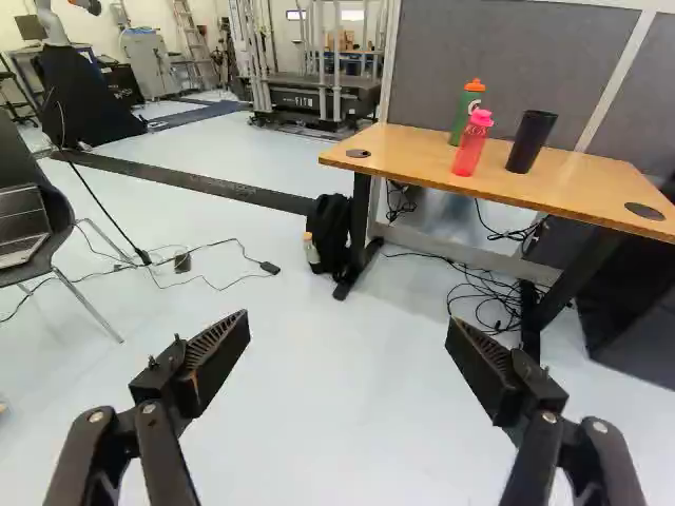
Should the camera pan right to bring the black cup to the centre of the shot?
yes
Does dragging the pink bottle at <467, 157> rightward take it away from the middle of the image?
yes
To slide the green cylindrical plastic bottle at <471, 95> toward the centre of the photo, which side of it should you push on, right or left?
right
